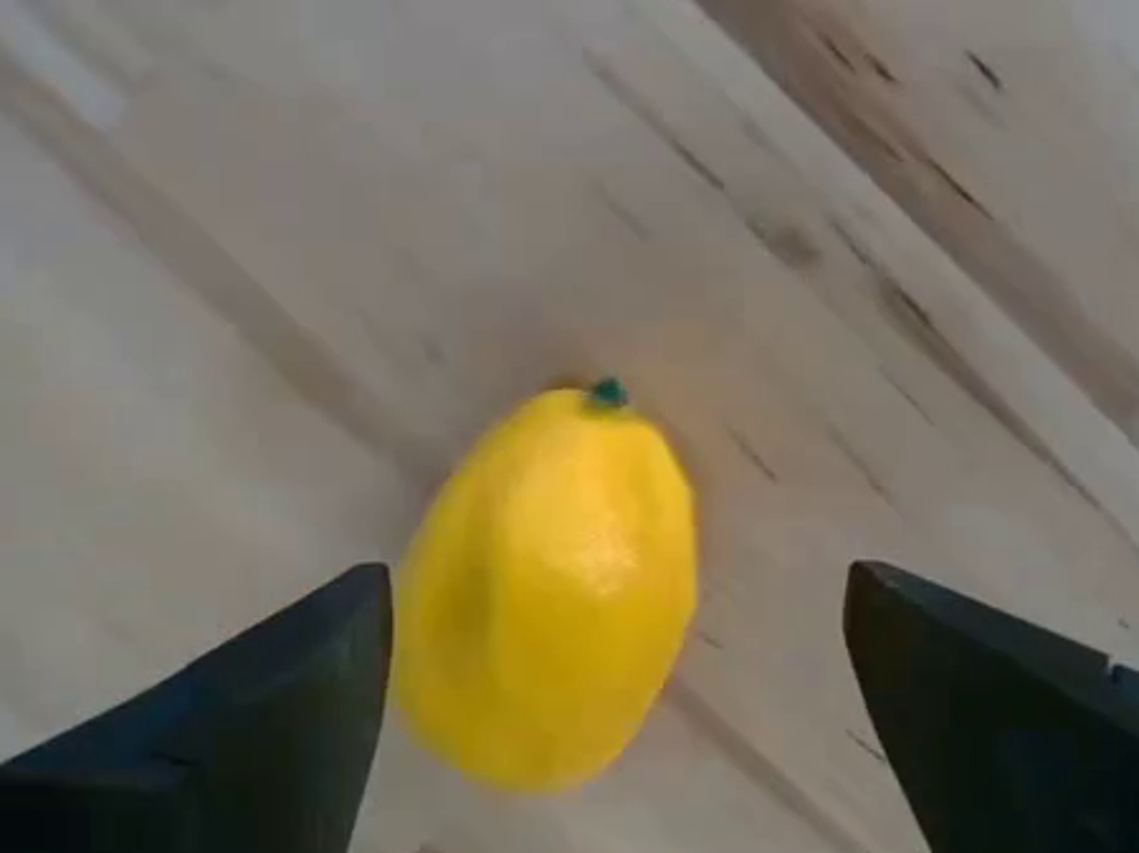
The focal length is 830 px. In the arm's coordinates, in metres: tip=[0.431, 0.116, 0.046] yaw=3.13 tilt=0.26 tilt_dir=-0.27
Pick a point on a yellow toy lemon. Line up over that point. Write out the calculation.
Yellow toy lemon: pixel (545, 591)
Going straight down, the gripper lands at: (655, 544)
Error right in the picture ≈ -0.015 m
Error up in the picture ≈ -0.005 m
Picture right, in the arm's axes = (cos(yaw), sin(yaw)) = (cos(3.13), sin(3.13)) = (-1.000, 0.012)
Picture up, in the arm's axes = (-sin(yaw), cos(yaw)) = (-0.012, -1.000)
Move = error right × picture right + error up × picture up = -0.015 × (-1.000, 0.012) + (-0.005) × (-0.012, -1.000) = (0.015, 0.005) m
Goal = tip + move = (0.431, 0.116) + (0.015, 0.005) = (0.446, 0.121) m
Distance to move = √(0.015² + 0.005²) = 0.016 m
Lined up to begin with (within 0.02 m)? 0.016 < 0.02, so yes
